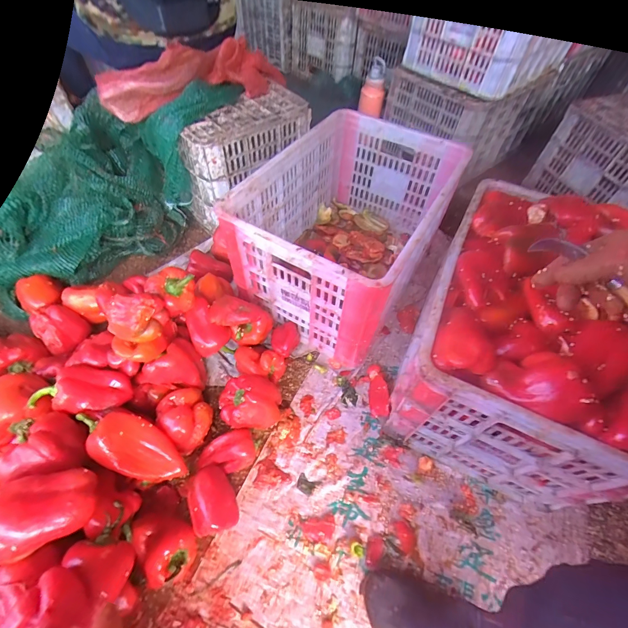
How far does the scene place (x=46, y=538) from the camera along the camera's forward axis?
407mm

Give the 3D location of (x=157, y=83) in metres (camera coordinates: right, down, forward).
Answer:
(-0.357, -0.526, 0.759)

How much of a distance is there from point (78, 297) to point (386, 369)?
69.9 centimetres

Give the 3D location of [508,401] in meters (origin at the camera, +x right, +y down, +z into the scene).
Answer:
(0.247, 0.111, 0.421)

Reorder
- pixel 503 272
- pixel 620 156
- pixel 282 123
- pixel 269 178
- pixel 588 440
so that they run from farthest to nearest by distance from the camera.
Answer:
1. pixel 620 156
2. pixel 282 123
3. pixel 269 178
4. pixel 503 272
5. pixel 588 440

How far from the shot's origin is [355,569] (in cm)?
54.5

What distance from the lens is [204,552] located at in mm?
550

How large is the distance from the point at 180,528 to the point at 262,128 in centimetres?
84.0

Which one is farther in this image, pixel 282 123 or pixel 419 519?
pixel 282 123

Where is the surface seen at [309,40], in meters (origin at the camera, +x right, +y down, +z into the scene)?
(-0.017, -1.118, 1.358)

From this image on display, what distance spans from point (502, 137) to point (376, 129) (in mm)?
673

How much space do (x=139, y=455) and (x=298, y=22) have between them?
1.622 m

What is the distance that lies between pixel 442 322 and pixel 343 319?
0.191m

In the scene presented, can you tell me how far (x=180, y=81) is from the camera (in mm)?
757

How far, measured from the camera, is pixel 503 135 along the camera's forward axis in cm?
119.3

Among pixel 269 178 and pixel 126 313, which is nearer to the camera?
pixel 126 313

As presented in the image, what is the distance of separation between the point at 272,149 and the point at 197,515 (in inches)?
32.39

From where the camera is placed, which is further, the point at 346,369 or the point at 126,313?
the point at 346,369

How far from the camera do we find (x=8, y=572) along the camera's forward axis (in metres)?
0.412

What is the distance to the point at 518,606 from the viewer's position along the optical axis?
9.51 inches

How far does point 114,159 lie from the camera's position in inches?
35.23

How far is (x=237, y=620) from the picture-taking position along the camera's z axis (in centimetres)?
49.9

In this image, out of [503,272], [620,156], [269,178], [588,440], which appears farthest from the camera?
[620,156]
